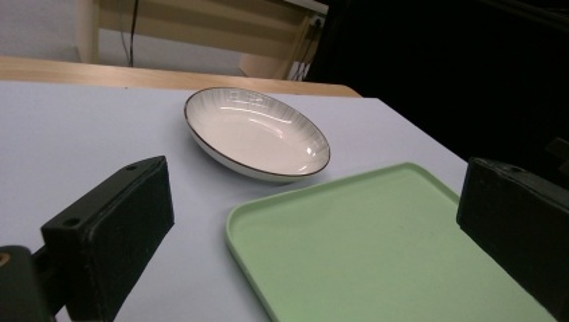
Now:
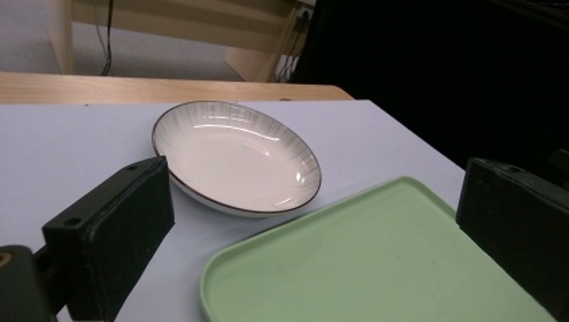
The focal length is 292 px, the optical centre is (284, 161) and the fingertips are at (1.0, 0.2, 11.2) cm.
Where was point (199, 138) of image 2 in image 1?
[222, 118]
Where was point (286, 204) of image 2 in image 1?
[300, 171]
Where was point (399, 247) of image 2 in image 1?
[401, 218]
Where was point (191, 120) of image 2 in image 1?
[215, 102]
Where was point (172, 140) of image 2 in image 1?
[199, 117]
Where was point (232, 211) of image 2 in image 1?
[255, 173]
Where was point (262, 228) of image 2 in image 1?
[278, 192]
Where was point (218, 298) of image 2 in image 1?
[241, 241]
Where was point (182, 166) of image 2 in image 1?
[209, 139]
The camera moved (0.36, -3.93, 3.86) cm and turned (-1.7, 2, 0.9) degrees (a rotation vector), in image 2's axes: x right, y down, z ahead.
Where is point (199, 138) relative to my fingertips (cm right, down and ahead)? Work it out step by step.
In image 1: (222, 118)
Lens distortion: small
With the camera's turn undone = (222, 118) rotated by (1.7, -2, -0.9) degrees = (210, 110)
Parallax in y = 110 - 138 = -28 px
Pixels from centre = 110 - 161 = -51 px
Depth = (focal length * move down - pixels from centre * move ahead) / parallax = (292 * (-3.93) - (-51) * 3.86) / (-28) = (-1147.56 - (-196.86)) / (-28) = -950.7 / (-28) = 34.0 cm
Right of the camera = (x - centre x) * depth / focal length = (199 - 284) * 34.0 / 292 = -9.9 cm
Down from the camera = (y - centre y) * depth / focal length = (138 - 161) * 34.0 / 292 = -2.7 cm
Offset = (right, down, depth) - fingertips = (-9.9, -2.7, 34.0) - (1.0, 0.2, 11.2) = (-10.9, -2.9, 22.8) cm
Between the fingers? no
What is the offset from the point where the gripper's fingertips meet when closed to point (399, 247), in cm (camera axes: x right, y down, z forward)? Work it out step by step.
In image 1: (401, 218)
Lens distortion: small
With the camera's turn undone = (401, 218) rotated by (1.7, -2, -0.9) degrees = (390, 207)
Parallax in y = 207 - 247 = -40 px
Pixels from centre = 207 - 161 = 46 px
Depth = (focal length * move down - pixels from centre * move ahead) / parallax = (292 * (-3.93) - 46 * 3.86) / (-40) = (-1147.56 - 177.56) / (-40) = -1325.12 / (-40) = 33.1 cm
Right of the camera = (x - centre x) * depth / focal length = (399 - 284) * 33.1 / 292 = 13.0 cm
Down from the camera = (y - centre y) * depth / focal length = (247 - 161) * 33.1 / 292 = 9.7 cm
Offset = (right, down, depth) - fingertips = (13.0, 9.7, 33.1) - (1.0, 0.2, 11.2) = (12.0, 9.5, 21.9) cm
Between the fingers? no
